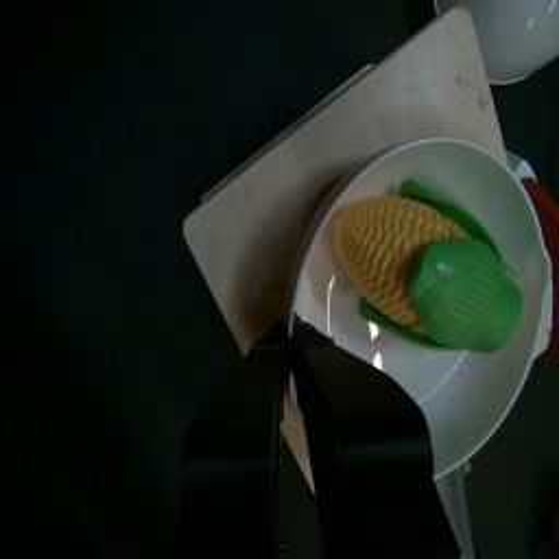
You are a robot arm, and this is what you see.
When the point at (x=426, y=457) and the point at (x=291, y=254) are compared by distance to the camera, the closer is the point at (x=426, y=457).
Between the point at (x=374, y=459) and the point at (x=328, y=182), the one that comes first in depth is the point at (x=374, y=459).
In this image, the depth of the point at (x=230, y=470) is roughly 7.0 centimetres.
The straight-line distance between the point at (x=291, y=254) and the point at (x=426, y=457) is 12.2 centimetres.
